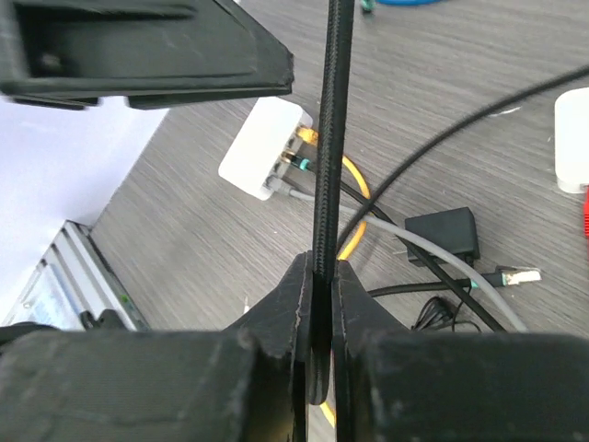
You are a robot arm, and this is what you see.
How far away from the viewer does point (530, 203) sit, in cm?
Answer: About 27.4 cm.
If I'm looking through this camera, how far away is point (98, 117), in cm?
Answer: Close to 60.5 cm.
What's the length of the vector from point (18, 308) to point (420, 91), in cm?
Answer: Close to 67.0 cm.
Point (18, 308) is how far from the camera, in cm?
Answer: Approximately 65.6 cm.
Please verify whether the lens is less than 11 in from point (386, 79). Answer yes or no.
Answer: No.
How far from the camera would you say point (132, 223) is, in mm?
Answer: 554 mm.
